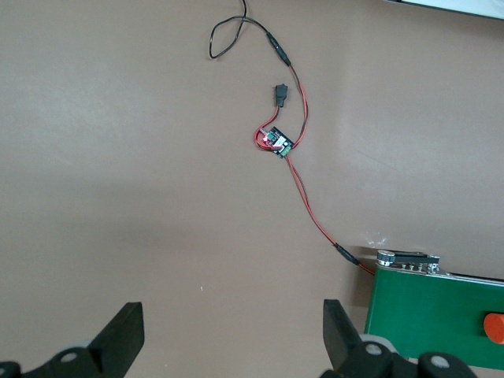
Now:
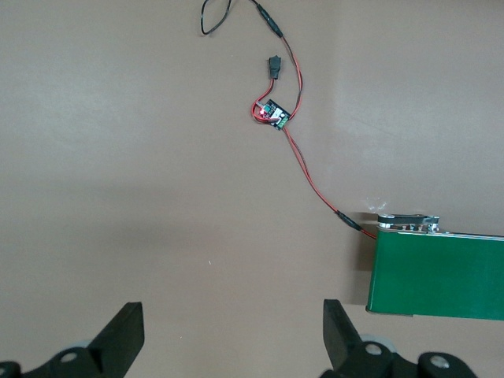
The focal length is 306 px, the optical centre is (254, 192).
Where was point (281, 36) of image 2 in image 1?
[289, 65]
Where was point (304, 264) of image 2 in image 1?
[299, 296]
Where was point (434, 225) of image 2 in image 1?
[434, 265]
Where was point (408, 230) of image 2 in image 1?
[407, 269]
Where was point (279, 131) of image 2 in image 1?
[281, 159]
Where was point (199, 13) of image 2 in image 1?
[208, 37]
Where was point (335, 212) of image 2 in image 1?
[334, 244]
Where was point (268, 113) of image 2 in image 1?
[272, 141]
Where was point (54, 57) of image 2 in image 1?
[59, 71]
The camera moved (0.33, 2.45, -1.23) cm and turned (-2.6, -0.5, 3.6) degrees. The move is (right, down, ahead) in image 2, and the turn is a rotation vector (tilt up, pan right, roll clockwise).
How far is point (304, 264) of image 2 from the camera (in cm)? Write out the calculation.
Same point in image 1: (299, 296)
Lens distortion: small
With the camera's turn undone = (299, 296) rotated by (2.6, 0.5, -3.6) degrees = (307, 278)
Disparity in y = 278 - 264 = 14 px
Pixels from centre = 278 - 192 = 86 px
Depth = (focal length * move down - pixels from centre * move ahead) / disparity = (306 * 2.45 - 86 * (-1.23)) / 14 = (749.7 - (-105.78)) / 14 = 855.48 / 14 = 61.1 cm
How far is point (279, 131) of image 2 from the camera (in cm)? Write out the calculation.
Same point in image 1: (281, 159)
Lens distortion: small
With the camera's turn undone = (281, 159) rotated by (2.6, 0.5, -3.6) degrees = (281, 143)
Disparity in y = 143 - 131 = 12 px
Pixels from centre = 143 - 192 = -49 px
Depth = (focal length * move down - pixels from centre * move ahead) / disparity = (306 * 2.45 - (-49) * (-1.23)) / 12 = (749.7 - 60.27) / 12 = 689.43 / 12 = 57.5 cm
